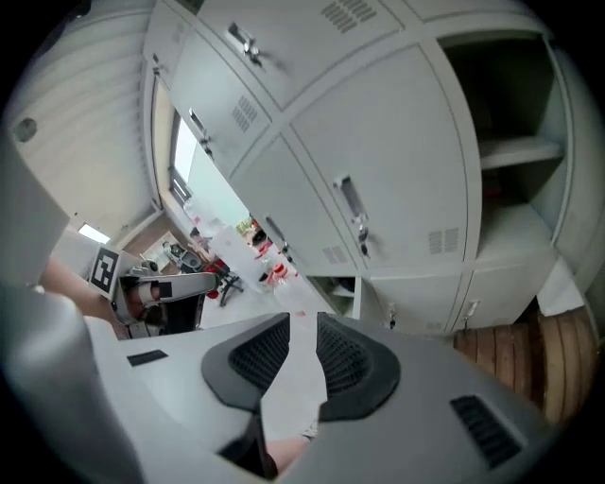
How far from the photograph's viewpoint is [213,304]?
231.8cm

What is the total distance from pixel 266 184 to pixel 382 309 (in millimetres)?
618

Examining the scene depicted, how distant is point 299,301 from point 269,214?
531mm

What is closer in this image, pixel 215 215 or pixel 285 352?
pixel 285 352

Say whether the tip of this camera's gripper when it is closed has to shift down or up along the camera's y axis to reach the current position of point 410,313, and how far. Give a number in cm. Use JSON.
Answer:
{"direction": "down", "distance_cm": 21.4}

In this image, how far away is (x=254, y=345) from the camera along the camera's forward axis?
0.222ft

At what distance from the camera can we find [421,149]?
6.68 inches

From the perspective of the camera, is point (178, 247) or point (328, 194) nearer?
point (328, 194)

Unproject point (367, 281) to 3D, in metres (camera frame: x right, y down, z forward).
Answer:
(0.215, 0.127, 0.450)

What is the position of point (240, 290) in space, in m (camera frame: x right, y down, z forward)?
(-0.982, 0.739, 2.083)

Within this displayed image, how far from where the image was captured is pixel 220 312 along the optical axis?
76.77 inches

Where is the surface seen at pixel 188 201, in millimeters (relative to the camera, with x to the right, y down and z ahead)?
(-1200, -438, 1234)

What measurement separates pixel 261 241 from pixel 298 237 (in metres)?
1.278

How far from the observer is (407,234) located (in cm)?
28.0

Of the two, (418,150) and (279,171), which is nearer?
(418,150)

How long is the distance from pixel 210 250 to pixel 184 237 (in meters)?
2.661

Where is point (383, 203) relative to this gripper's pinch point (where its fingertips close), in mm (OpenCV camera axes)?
(172, -135, 161)

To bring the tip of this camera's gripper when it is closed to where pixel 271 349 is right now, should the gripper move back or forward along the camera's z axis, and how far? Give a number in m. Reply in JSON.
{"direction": "back", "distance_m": 0.023}

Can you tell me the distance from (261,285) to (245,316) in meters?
0.437

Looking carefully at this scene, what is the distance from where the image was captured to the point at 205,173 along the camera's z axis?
5.761ft

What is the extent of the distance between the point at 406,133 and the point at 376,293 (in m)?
0.468

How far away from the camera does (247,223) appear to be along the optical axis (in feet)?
5.965

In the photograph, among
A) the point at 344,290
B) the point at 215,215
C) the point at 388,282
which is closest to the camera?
the point at 388,282

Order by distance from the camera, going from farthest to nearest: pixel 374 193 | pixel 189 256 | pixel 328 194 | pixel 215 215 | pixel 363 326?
1. pixel 189 256
2. pixel 215 215
3. pixel 328 194
4. pixel 374 193
5. pixel 363 326

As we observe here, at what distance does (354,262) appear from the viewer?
16.62 inches

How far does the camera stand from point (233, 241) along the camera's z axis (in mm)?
1453

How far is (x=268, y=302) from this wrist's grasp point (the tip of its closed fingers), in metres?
1.565
